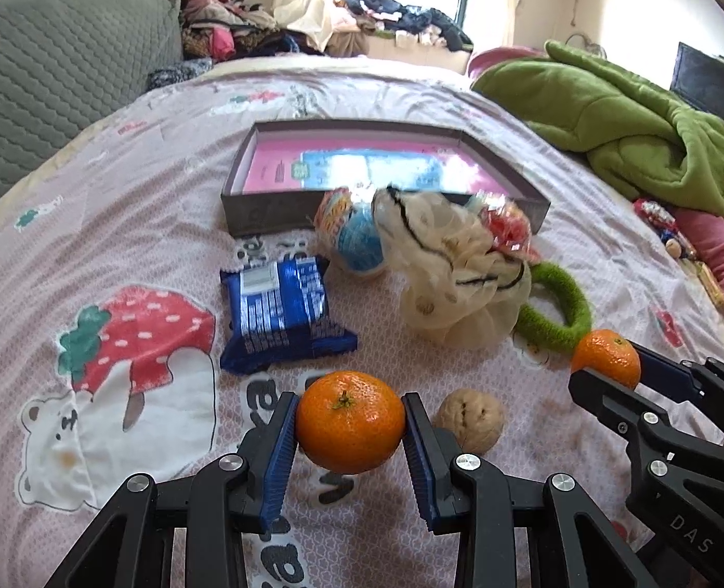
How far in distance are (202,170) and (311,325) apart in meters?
0.271

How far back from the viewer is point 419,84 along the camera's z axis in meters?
0.756

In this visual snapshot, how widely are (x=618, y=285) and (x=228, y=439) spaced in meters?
0.341

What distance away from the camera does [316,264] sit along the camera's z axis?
0.177m

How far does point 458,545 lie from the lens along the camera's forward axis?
3.94 inches

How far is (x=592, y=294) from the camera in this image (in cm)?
22.8

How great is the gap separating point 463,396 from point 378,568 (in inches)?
3.39

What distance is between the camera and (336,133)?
40.0cm

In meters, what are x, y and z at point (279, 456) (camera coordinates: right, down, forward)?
(-0.023, 0.045, 0.079)

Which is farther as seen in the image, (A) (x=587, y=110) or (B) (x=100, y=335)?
(A) (x=587, y=110)

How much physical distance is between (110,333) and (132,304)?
1.02 inches

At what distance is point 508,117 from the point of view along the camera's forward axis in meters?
0.609

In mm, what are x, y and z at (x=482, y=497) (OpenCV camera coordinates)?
(28, 46, 59)

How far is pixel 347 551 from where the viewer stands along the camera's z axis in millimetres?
98

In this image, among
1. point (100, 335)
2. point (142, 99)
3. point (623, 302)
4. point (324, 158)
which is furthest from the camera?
point (142, 99)

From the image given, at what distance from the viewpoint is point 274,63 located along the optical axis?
1.102m

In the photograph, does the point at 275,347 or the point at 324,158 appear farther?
the point at 324,158

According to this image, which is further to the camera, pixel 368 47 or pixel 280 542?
pixel 368 47

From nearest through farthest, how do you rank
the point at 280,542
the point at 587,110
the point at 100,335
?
the point at 280,542 → the point at 100,335 → the point at 587,110

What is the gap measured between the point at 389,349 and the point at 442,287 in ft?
0.178

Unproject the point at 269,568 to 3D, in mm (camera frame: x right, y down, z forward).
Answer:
(-36, 108, 88)

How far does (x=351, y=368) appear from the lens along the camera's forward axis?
0.164m

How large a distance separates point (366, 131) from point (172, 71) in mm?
1144
